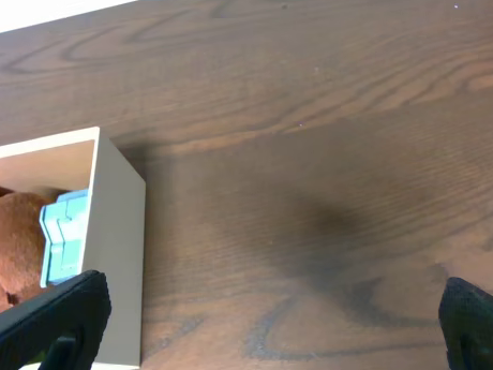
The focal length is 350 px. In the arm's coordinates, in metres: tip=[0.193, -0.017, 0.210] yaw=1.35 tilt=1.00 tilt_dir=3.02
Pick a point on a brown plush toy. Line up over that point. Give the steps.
Brown plush toy: pixel (1, 242)
Spot straight below the gripper: (309, 363)
Gap right in the image ~ -0.242 m
Gap up in the image ~ 0.079 m
Image right, in the arm's axes = (cos(yaw), sin(yaw)) = (cos(1.35), sin(1.35)) = (0.219, 0.976)
Image up, in the arm's axes = (-sin(yaw), cos(yaw)) = (-0.976, 0.219)
Move = gap right * image right + gap up * image up = -0.242 * (0.219, 0.976) + 0.079 * (-0.976, 0.219) = (-0.130, -0.219) m
Goal = tip + move = (0.193, -0.017) + (-0.130, -0.219) = (0.063, -0.236) m
Length of the move = sqrt((-0.130)**2 + (-0.219)**2) = 0.255 m
Already lined up (within 0.02 m)? 0.255 >= 0.02, so no
